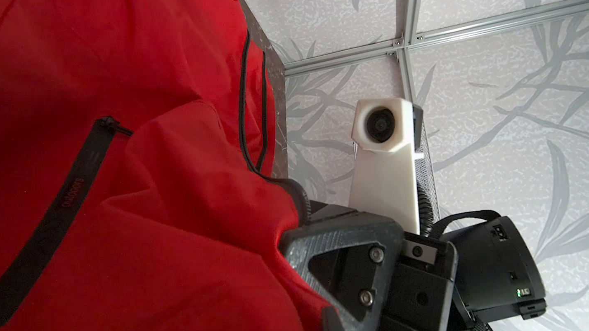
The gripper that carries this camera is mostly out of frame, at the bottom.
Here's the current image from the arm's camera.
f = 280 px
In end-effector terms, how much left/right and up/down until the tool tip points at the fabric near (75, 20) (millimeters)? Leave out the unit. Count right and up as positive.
-178, 84
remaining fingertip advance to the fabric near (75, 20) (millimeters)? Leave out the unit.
182
